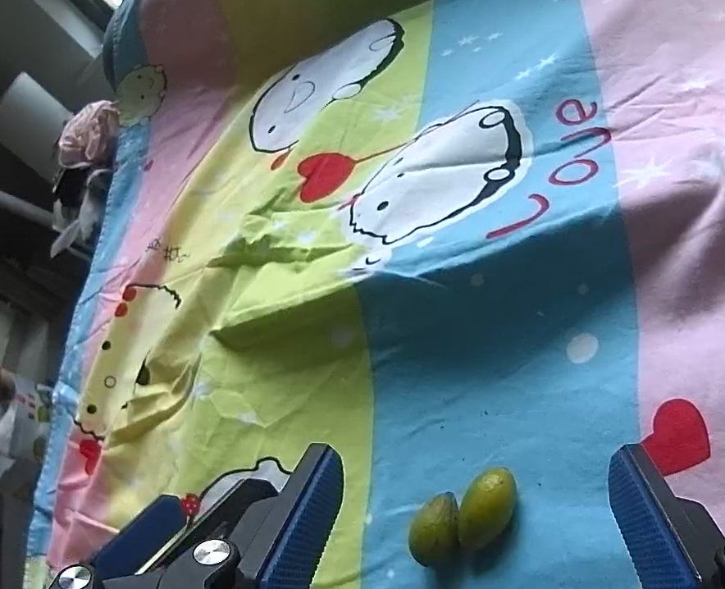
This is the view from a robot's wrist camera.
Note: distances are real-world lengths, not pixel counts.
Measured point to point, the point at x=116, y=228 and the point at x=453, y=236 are 17.6 inches apart.
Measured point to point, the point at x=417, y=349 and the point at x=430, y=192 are 3.3 inches apart.
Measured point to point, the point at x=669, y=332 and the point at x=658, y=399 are 1.0 inches apart.
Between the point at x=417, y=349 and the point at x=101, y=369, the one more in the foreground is the point at x=417, y=349.
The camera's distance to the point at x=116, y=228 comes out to 20.6 inches.
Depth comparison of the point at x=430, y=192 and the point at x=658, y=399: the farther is the point at x=430, y=192.
